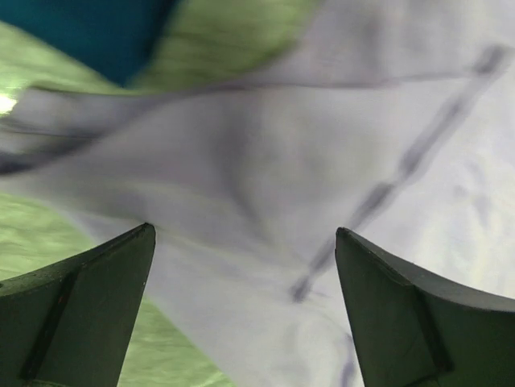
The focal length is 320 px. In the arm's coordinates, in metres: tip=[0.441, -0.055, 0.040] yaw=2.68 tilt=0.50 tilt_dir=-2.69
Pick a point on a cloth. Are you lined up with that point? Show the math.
Cloth: at (245, 169)
Spot straight below the gripper: (230, 206)
Offset right in the picture ≈ 0.009 m
Offset up in the picture ≈ 0.021 m
Picture right, in the arm's axes = (cos(yaw), sin(yaw)) = (cos(2.68), sin(2.68)) = (-0.895, 0.445)
Picture up, in the arm's axes = (-sin(yaw), cos(yaw)) = (-0.445, -0.895)
Move = offset right × picture right + offset up × picture up = 0.009 × (-0.895, 0.445) + 0.021 × (-0.445, -0.895) = (-0.017, -0.015) m
New position = tip + move = (0.441, -0.055) + (-0.017, -0.015) = (0.424, -0.070) m
Distance to move = √((-0.017)² + (-0.015)²) = 0.023 m
Lined up (within 0.02 m)? 0.023 ≥ 0.02, so no
